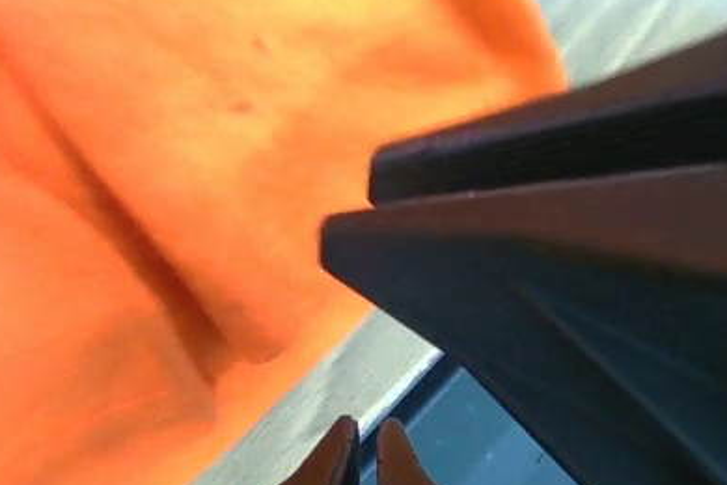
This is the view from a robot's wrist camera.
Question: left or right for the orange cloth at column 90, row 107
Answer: Left

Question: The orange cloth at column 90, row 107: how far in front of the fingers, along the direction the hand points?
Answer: 3.9 centimetres

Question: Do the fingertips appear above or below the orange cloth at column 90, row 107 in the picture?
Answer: Below

